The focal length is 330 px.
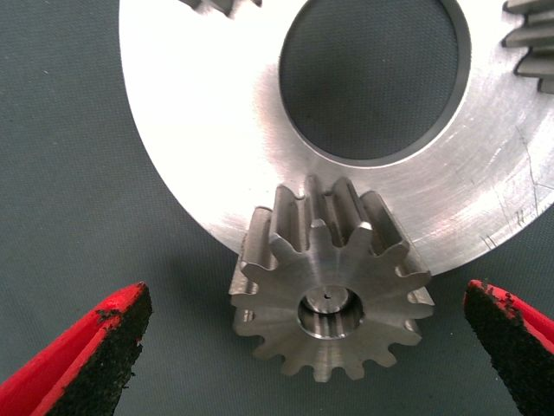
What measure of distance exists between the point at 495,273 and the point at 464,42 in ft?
0.27

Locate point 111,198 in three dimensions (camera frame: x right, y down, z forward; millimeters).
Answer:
(-59, -2, 113)

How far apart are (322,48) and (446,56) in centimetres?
3.4

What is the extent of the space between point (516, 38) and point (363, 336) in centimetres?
8.4

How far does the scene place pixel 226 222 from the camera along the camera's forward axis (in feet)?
0.35

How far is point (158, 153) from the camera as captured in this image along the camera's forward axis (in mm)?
98

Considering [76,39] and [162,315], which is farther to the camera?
[162,315]

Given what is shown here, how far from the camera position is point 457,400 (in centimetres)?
14.5

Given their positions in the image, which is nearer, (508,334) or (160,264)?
(508,334)

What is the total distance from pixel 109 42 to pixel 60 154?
41mm

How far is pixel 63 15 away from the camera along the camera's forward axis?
9.3 centimetres

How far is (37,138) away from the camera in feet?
0.35

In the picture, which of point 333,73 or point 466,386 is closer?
point 333,73

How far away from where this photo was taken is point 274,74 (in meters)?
0.09

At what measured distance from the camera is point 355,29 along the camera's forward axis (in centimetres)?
8.9

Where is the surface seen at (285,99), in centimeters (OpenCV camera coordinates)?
(0.1, -3.0, 9.7)

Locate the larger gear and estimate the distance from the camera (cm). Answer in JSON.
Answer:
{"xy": [330, 282], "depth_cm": 7.8}

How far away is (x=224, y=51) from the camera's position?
86 mm
